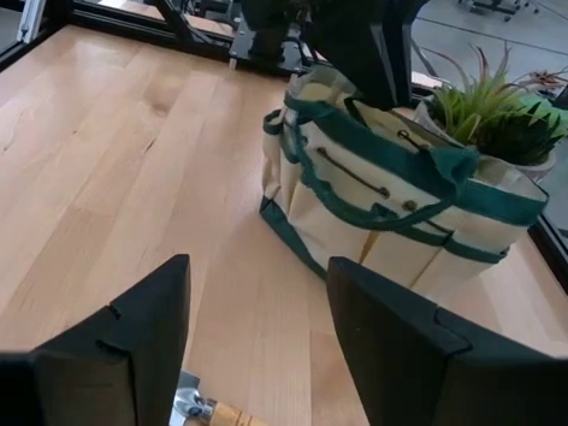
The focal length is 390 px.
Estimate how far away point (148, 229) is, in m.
0.37
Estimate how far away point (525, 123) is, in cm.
33.2
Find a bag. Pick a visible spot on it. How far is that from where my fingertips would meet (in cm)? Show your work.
Where the fingertips would meet: at (264, 276), depth ≈ 10.9 cm
Bag: at (388, 197), depth ≈ 27.1 cm
Forward = object depth - fingertip depth = 27.1 - 10.9 = 16.2 cm
Right of the fingertips ≈ 10.1 cm
Down from the fingertips ≈ -2.7 cm
Distance = √(forward² + right² + down²) = √(16.2² + 10.1² + (-2.7)²) = 19.3 cm
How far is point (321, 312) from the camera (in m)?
0.34
